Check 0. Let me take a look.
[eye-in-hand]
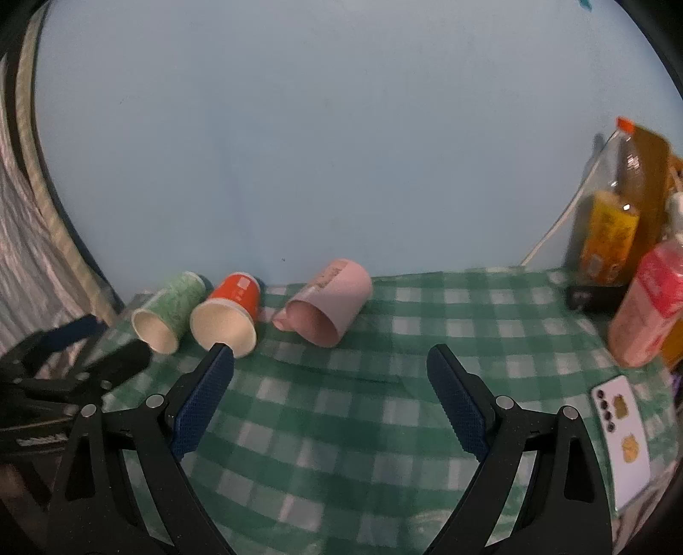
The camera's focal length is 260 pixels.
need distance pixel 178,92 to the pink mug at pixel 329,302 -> The distance is about 35.5 centimetres.
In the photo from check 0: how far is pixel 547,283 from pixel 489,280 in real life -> Close to 10.2 centimetres.
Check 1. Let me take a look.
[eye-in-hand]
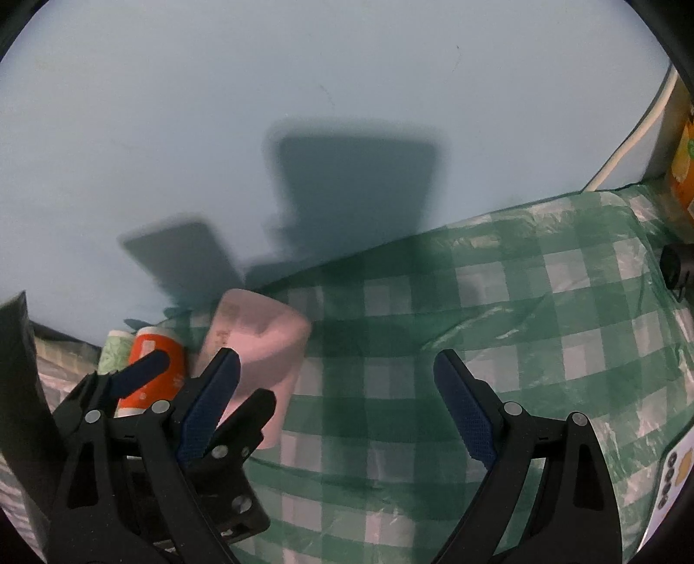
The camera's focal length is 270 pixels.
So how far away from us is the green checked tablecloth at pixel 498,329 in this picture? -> The camera is 14.9 centimetres from the green checked tablecloth at pixel 498,329.
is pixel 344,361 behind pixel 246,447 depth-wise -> yes
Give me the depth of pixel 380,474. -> Depth: 14.4 centimetres.
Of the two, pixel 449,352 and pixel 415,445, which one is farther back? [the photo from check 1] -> Pixel 415,445, it's more distant.
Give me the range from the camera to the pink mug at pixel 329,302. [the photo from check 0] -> The pink mug at pixel 329,302 sits about 28.0 centimetres away.
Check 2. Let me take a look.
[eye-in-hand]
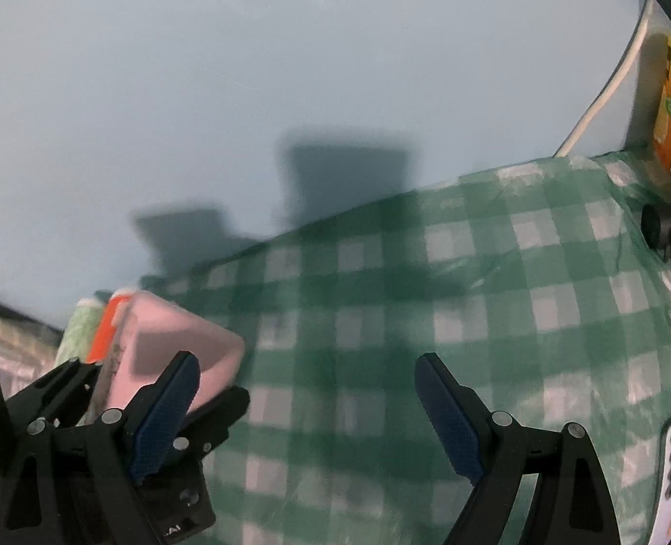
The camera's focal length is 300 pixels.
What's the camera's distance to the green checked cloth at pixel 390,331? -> About 19.5 centimetres from the camera.
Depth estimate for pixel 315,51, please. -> That's 12.6 centimetres.
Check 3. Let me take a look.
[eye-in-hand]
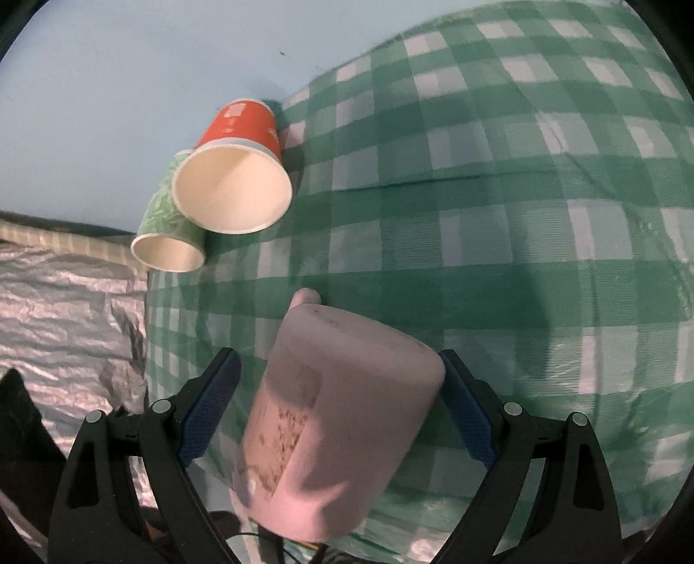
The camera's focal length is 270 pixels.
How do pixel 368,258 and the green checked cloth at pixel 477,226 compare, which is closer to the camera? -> It looks like the green checked cloth at pixel 477,226 is nearer.
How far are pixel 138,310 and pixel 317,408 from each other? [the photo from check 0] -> Around 28.0 centimetres, point to point.
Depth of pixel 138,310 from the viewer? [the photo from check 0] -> Close to 30.0 centimetres.
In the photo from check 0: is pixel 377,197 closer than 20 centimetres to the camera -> no
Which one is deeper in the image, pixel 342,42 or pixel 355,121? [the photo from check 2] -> Pixel 355,121 sits farther back.
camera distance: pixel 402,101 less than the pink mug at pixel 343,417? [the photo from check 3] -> no
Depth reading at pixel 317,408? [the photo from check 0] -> Estimated at 24.8 centimetres.
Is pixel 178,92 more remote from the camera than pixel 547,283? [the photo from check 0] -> no
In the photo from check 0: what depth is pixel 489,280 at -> Close to 34.1 centimetres.
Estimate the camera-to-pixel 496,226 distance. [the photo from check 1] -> 16.9 centimetres or so.
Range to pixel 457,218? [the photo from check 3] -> 12.3 centimetres.
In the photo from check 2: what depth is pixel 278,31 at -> Roughly 11.2 centimetres.
